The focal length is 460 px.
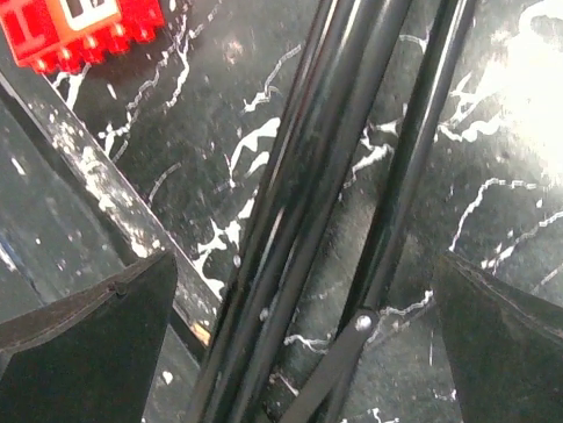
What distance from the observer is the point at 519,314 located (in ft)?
0.294

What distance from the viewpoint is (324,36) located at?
15.7cm

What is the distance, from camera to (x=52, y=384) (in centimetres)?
8.2

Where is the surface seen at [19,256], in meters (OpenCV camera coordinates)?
(-0.157, 0.027, 0.280)

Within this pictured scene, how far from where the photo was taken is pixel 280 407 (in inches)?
8.74

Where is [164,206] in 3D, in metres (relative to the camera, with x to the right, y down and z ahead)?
(-0.058, -0.003, 0.232)

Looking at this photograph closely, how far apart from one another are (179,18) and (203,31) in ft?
0.049

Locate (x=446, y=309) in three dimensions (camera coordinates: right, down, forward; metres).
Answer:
(0.049, 0.029, 0.134)

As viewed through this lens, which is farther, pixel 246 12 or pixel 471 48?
pixel 246 12

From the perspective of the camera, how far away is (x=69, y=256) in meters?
0.266

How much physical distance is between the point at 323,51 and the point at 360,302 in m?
0.099

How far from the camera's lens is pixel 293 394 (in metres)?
0.218

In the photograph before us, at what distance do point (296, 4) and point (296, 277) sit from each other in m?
0.114

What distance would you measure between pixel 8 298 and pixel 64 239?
60 mm

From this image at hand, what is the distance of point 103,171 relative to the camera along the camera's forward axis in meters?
0.260

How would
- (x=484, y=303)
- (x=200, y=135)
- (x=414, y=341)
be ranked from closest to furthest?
(x=484, y=303) → (x=414, y=341) → (x=200, y=135)

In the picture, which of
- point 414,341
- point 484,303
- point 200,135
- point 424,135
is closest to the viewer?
point 484,303

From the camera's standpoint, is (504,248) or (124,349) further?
(504,248)

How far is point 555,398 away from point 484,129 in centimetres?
11.7

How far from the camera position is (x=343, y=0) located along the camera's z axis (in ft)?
0.495

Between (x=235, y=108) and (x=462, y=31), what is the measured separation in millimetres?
101

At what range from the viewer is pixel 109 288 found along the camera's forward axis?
11.0cm

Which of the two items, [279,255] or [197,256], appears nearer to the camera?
[279,255]
